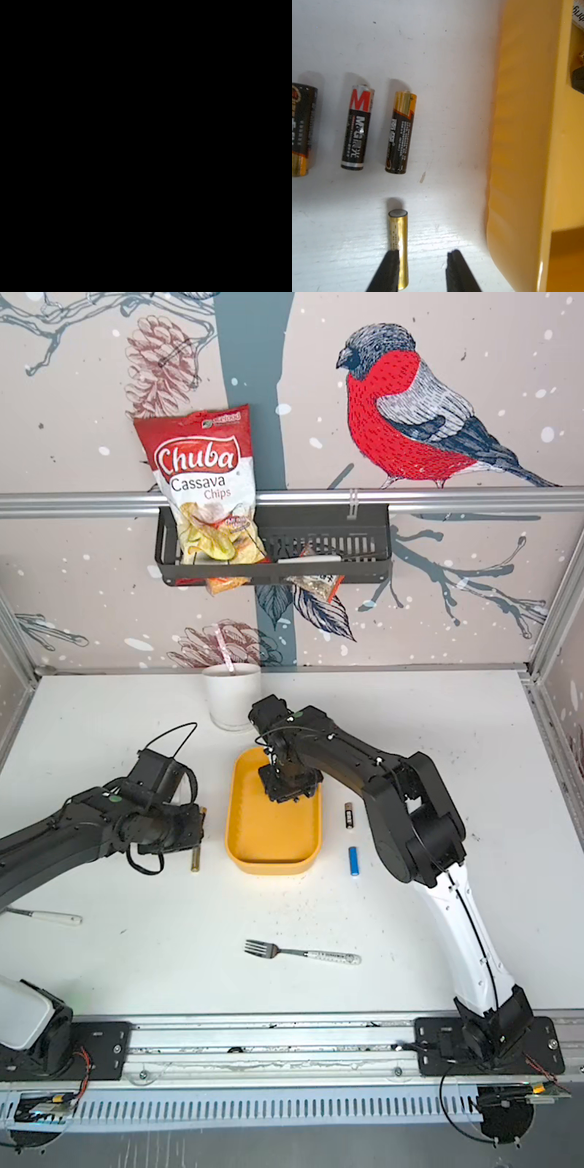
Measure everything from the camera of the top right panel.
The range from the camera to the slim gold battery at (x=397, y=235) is 5.1 inches.
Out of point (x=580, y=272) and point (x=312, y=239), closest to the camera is point (x=312, y=239).
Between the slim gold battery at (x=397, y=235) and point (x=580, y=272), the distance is 6.8 inches.
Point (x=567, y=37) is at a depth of 3.7 inches.
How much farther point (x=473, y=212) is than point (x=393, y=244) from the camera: 1.2 inches.
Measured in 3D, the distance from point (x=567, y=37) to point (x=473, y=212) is 4.7 inches.
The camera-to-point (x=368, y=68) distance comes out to 5.0 inches.
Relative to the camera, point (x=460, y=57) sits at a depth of 5.8 inches.
